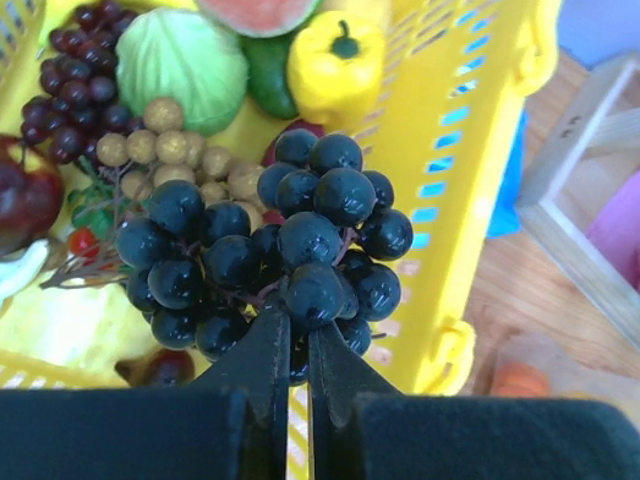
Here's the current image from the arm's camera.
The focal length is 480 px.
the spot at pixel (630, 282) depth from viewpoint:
566 mm
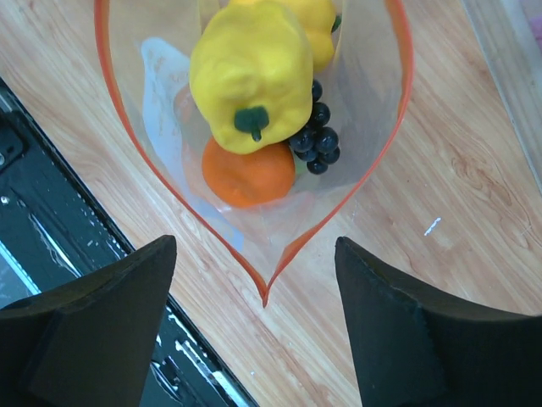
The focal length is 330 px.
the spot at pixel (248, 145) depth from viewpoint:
194 mm
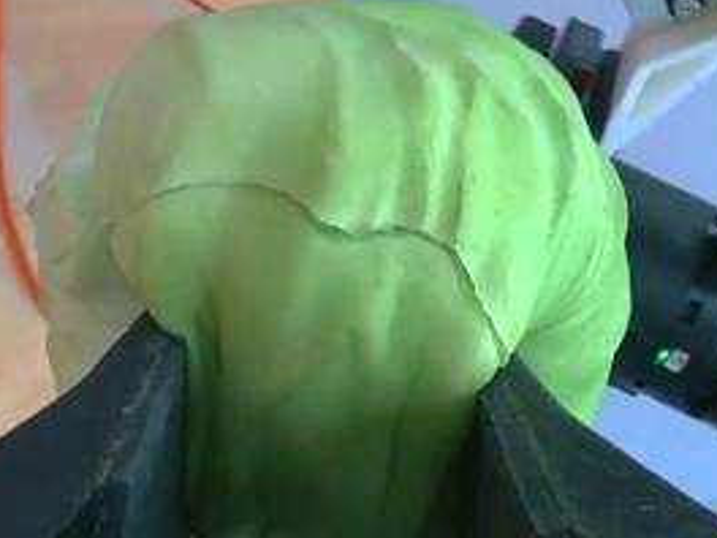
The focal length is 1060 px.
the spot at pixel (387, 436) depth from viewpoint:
121 mm
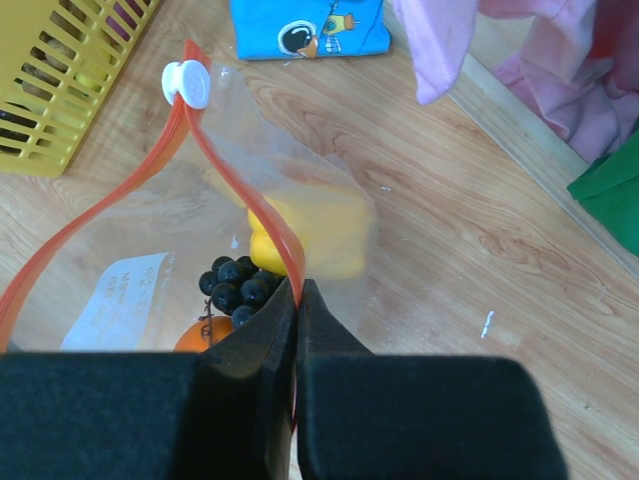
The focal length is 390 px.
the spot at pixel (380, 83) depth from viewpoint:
382 mm
